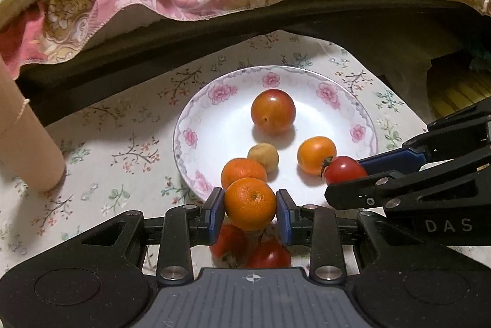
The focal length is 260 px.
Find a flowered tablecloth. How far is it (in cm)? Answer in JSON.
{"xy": [120, 157], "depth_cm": 25.0}
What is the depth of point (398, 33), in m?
0.45
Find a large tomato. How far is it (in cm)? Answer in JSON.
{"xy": [273, 111], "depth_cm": 23.4}
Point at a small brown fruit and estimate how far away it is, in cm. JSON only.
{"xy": [263, 156], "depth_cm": 21.5}
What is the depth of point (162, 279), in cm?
5.6
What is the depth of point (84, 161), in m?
0.24
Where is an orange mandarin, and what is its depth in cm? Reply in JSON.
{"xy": [249, 203], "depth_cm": 14.0}
